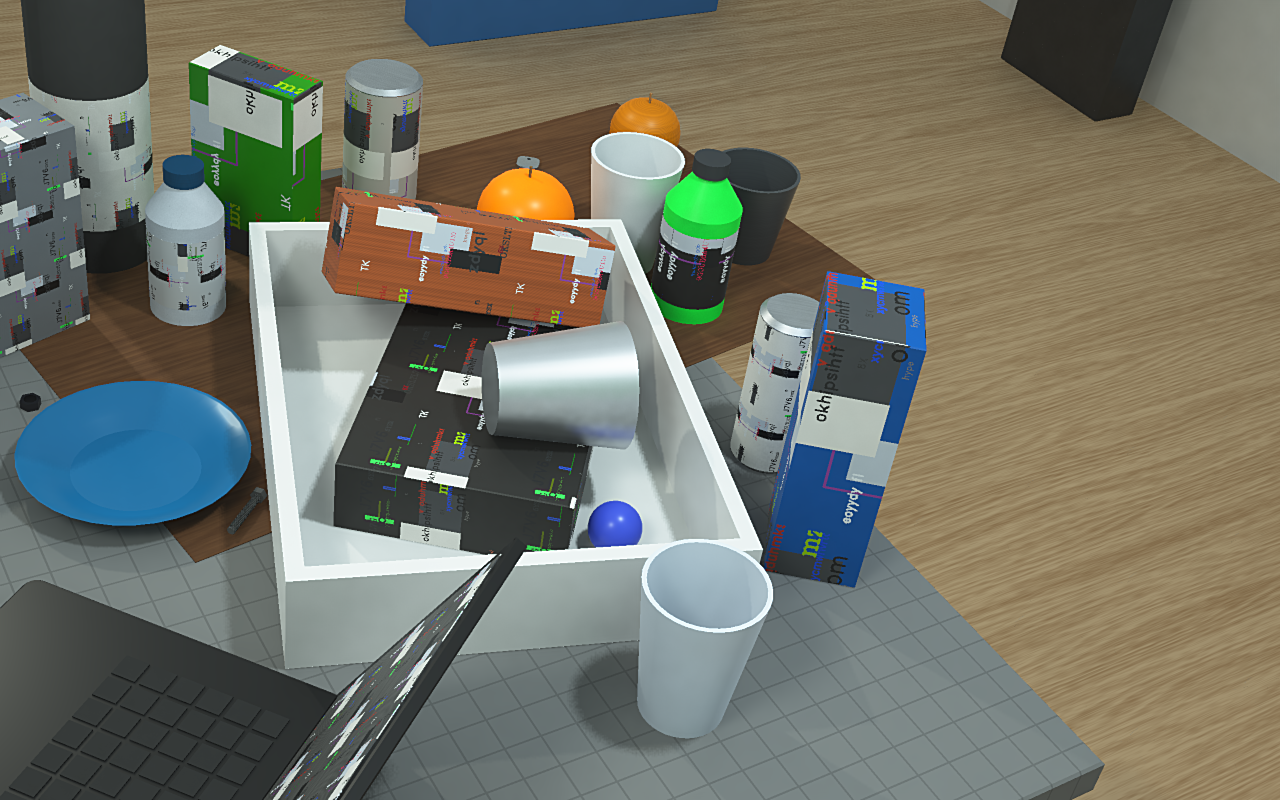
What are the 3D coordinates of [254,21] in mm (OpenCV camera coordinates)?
(-897, -881, 3764)

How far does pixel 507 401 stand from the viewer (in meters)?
1.077

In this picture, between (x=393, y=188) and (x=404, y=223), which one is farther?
(x=393, y=188)

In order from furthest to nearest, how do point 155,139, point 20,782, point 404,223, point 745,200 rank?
point 155,139 > point 745,200 > point 404,223 > point 20,782

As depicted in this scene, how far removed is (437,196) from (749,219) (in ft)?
0.943

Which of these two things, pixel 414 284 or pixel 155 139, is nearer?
pixel 414 284

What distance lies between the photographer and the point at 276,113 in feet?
4.135

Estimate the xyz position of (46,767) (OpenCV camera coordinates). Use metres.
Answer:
(-0.332, 0.206, 0.905)

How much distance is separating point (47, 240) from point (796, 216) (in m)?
2.352

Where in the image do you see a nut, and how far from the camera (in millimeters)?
[30,402], 1169 millimeters

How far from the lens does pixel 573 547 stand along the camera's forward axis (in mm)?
1122

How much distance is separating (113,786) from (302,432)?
34.1 cm

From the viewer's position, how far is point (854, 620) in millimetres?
1108

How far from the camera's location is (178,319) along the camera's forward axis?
1262 millimetres

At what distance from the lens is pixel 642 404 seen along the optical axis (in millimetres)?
1255

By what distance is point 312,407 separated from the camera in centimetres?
120.3

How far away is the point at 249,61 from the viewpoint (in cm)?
128.5

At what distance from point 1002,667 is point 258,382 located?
1.885 feet
